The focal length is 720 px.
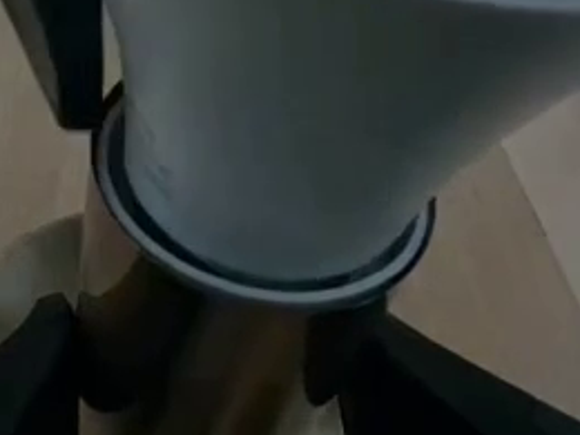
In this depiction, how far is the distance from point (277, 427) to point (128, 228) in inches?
1.49

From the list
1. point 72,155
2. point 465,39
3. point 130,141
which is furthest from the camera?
point 72,155

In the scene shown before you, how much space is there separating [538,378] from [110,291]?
12.2 centimetres

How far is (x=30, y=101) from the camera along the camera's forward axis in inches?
7.36

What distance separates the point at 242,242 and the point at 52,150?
0.124m

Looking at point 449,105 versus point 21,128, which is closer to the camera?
point 449,105

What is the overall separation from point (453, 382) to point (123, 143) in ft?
0.146

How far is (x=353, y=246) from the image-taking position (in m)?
0.071

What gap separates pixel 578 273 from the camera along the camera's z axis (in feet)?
0.647

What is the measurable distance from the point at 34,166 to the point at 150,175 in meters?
0.116

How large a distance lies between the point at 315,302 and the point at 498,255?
128 mm

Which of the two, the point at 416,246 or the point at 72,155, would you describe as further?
the point at 72,155

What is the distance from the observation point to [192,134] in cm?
5.8

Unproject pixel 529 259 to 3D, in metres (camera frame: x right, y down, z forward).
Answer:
(0.058, 0.010, 0.194)

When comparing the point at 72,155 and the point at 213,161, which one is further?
the point at 72,155

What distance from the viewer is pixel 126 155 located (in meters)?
0.072

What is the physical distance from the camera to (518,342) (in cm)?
17.7

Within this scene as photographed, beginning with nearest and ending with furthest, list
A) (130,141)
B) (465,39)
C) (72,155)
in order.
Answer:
(465,39) → (130,141) → (72,155)

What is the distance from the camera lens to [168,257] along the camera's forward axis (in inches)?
2.78

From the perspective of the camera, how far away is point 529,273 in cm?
19.2

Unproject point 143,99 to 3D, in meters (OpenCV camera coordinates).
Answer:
(-0.012, -0.010, 0.060)

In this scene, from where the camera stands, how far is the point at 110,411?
0.310ft

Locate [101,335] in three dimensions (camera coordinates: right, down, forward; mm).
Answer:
(-23, 14, 85)
